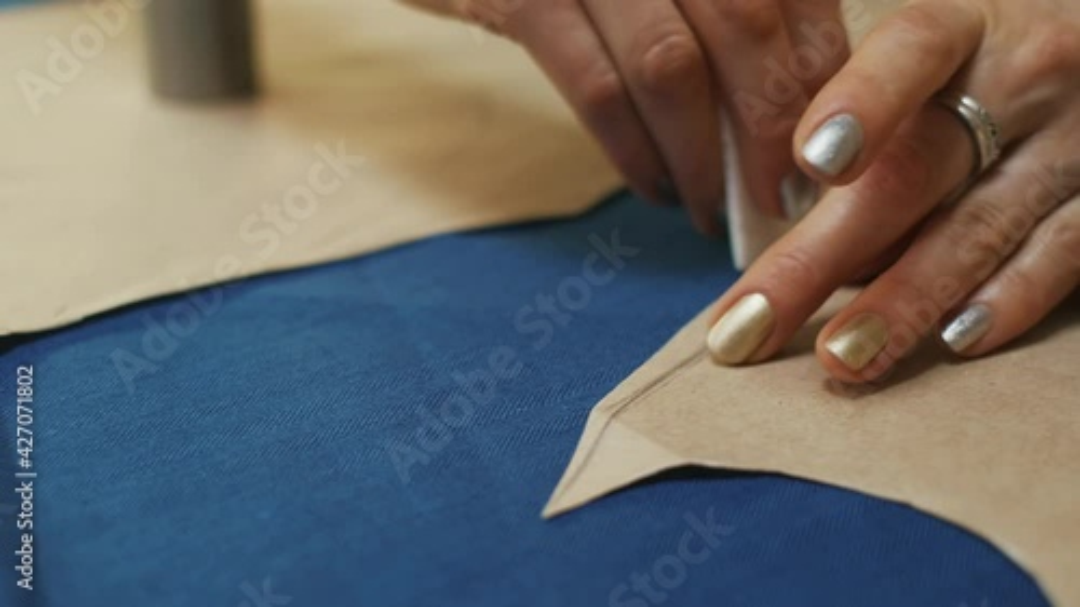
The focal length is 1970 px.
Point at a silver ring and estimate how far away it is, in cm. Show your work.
Pixel: (975, 128)
Edges: (955, 93), (994, 160)
Span in the image = sqrt((994 - 955)**2 + (160 - 93)**2) = 78 px
Real span ~ 1.8 cm
Distance = focal length * real span / span in the image = 1970 * 1.8 / 78 = 45.5 cm
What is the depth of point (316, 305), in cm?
48.9
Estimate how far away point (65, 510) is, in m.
0.402
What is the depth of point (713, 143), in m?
0.513
